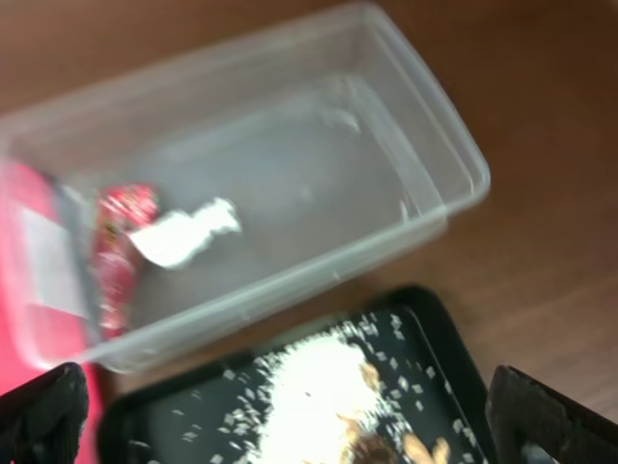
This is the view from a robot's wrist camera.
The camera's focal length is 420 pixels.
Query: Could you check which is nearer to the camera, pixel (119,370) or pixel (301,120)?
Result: pixel (119,370)
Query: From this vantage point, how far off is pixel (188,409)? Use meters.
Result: 0.319m
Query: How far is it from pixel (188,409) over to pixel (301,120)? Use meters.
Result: 0.280m
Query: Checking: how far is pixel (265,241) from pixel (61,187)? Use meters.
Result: 0.194m
